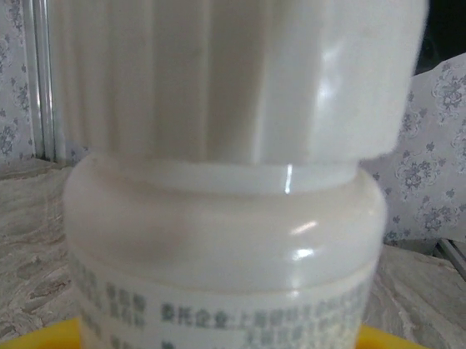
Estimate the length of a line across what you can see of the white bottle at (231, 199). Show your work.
Actual size ~ 5.5 cm
Edges: (64, 199), (382, 199)
Size in pixels = 382 - 64 = 318 px
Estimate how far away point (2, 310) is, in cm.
29.0
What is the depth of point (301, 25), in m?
0.040
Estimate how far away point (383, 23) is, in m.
0.043
